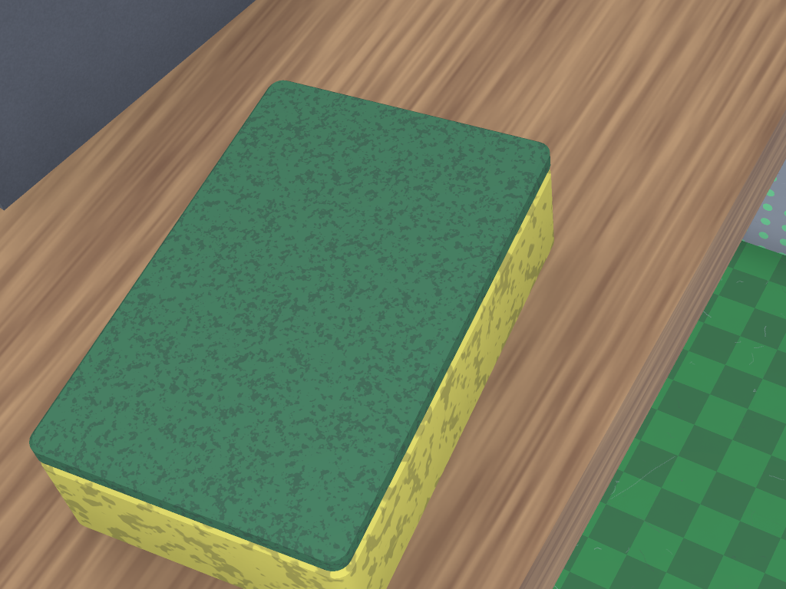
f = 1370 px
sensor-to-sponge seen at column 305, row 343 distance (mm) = 280
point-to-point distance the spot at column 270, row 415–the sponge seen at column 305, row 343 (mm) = 18
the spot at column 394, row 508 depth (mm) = 270
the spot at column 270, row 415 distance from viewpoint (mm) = 270
